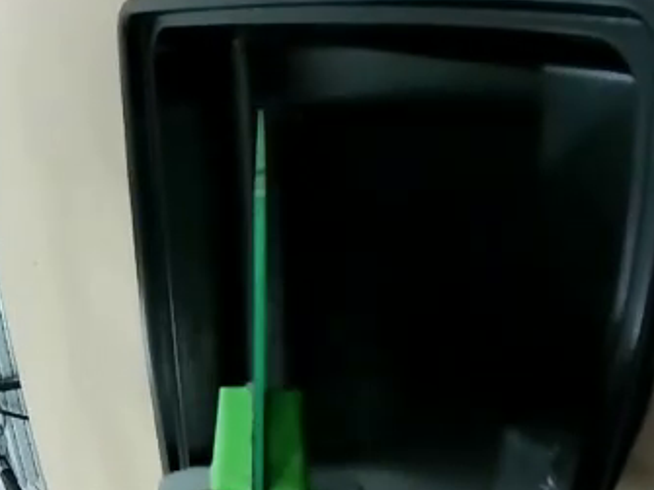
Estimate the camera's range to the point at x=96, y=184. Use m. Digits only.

0.294

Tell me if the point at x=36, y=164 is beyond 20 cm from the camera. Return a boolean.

True

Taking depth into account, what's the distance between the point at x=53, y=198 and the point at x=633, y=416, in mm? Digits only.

316

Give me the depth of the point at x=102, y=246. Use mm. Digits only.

305

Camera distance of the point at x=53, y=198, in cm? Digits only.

34.4

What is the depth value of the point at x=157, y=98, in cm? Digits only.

16.7

